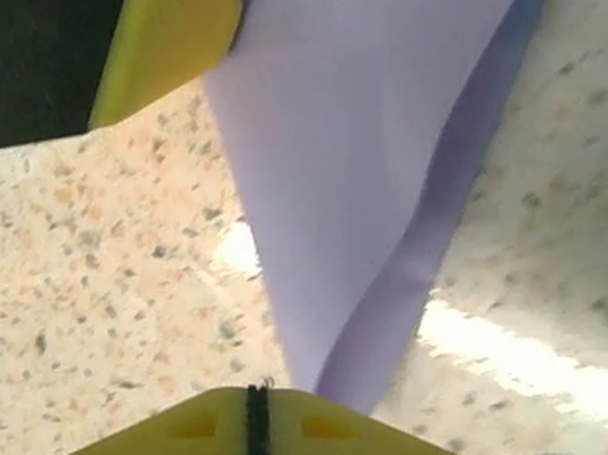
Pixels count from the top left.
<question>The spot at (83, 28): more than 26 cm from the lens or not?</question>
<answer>No.</answer>
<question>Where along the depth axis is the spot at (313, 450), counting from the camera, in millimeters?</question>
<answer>76 mm.</answer>
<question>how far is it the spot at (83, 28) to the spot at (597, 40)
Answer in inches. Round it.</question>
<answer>3 in.</answer>
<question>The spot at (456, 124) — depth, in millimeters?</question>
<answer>135 mm.</answer>
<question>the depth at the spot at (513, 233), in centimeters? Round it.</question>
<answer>13 cm.</answer>
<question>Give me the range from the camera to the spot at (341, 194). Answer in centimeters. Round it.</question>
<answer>15 cm.</answer>
